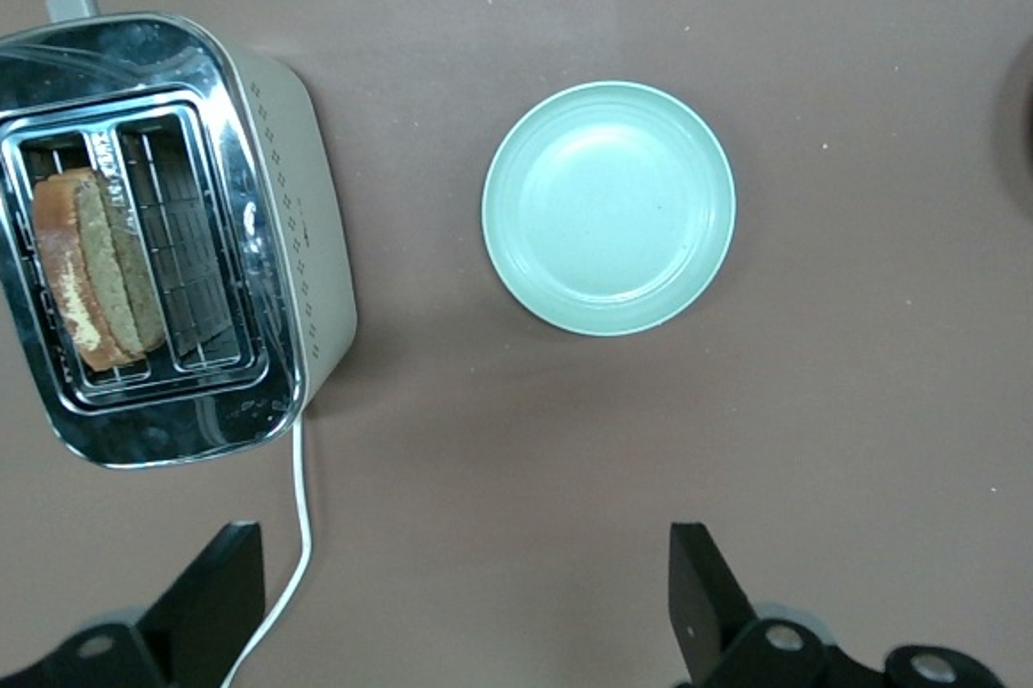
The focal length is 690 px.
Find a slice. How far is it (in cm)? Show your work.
Position in the image: (93, 264)
Edge pixels: (67, 173), (124, 365)
Apparent span = √((124 - 67)² + (365 - 173)²) = 200 px
Physical span ≈ 10.1 cm
Depth = focal length · physical span / apparent span = 690 · 10.1 / 200 = 34.8 cm
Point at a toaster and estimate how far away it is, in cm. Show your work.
Position in the image: (200, 134)
Edge pixels: (107, 15), (225, 453)
Apparent span = √((225 - 107)² + (453 - 15)²) = 454 px
Physical span ≈ 24.5 cm
Depth = focal length · physical span / apparent span = 690 · 24.5 / 454 = 37.2 cm
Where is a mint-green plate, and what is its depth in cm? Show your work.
Position in the image: (607, 192)
Edge pixels: (482, 208), (735, 208)
Apparent span = 735 - 482 = 253 px
Physical span ≈ 20.0 cm
Depth = focal length · physical span / apparent span = 690 · 20.0 / 253 = 54.5 cm
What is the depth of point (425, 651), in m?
0.624
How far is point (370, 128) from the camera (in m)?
0.545
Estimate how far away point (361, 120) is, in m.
0.544
